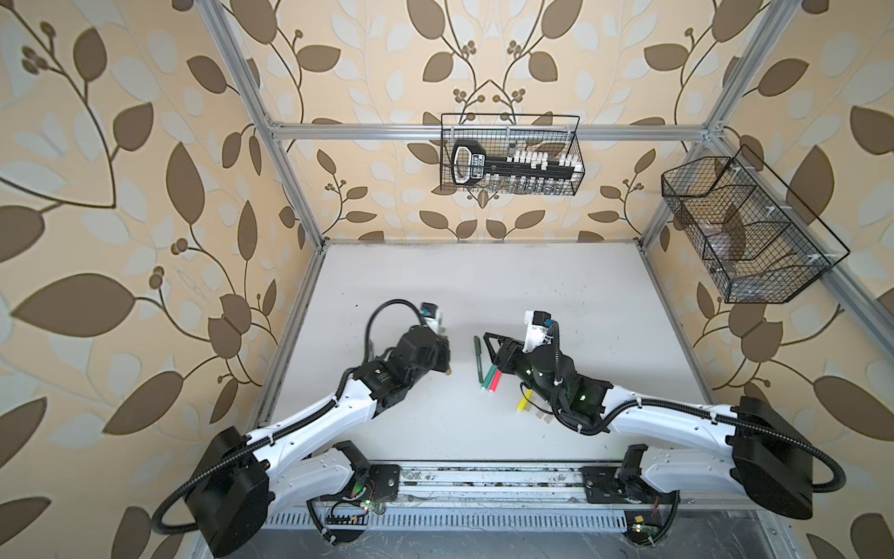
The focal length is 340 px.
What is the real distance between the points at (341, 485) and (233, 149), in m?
0.784
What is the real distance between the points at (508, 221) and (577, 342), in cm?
47.2
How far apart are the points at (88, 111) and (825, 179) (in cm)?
124.2
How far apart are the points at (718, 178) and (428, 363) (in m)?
0.846
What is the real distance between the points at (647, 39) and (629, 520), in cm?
104.7
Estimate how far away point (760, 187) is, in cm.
74.8
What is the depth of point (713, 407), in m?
0.475
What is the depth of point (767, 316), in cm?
77.4
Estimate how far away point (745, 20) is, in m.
0.753
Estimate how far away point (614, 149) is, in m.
0.983
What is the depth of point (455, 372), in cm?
91.9
